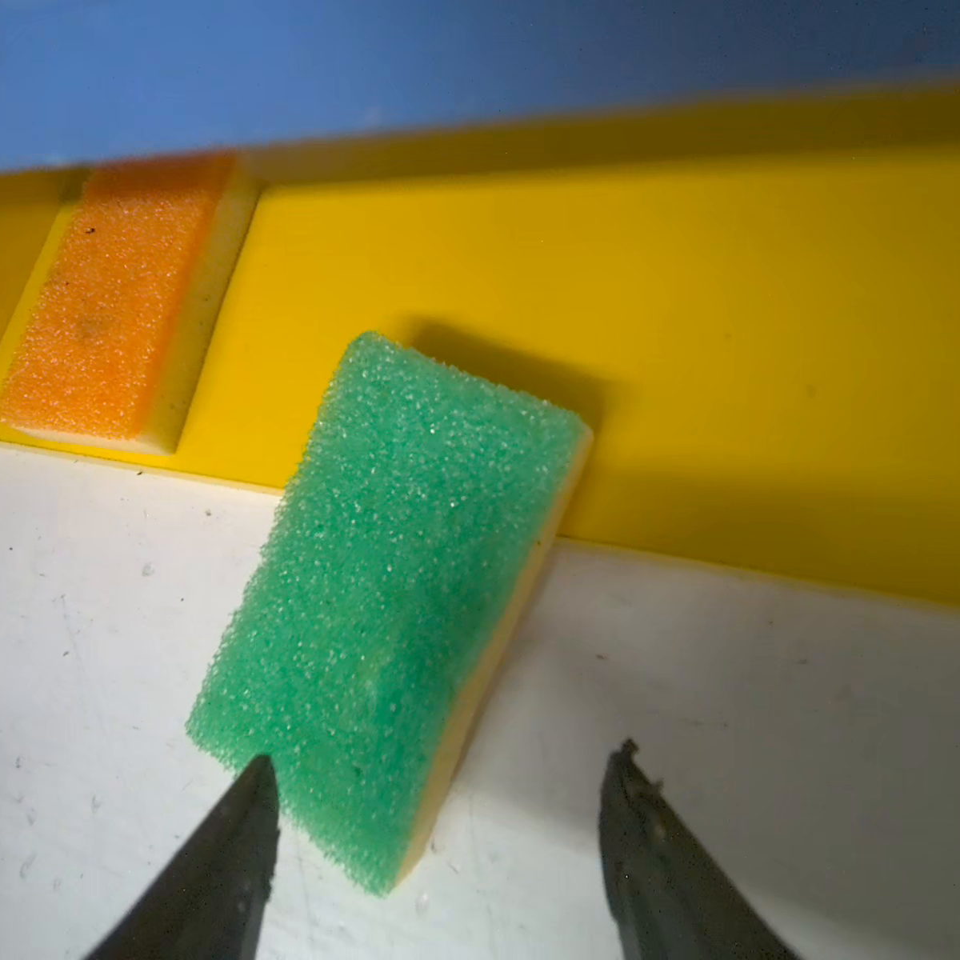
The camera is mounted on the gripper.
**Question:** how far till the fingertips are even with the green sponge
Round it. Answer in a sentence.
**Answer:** The forward distance from the fingertips along the gripper's pointing direction to the green sponge is 2 inches.

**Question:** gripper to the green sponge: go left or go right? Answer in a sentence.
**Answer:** With the gripper as reference, the green sponge sits to the left.

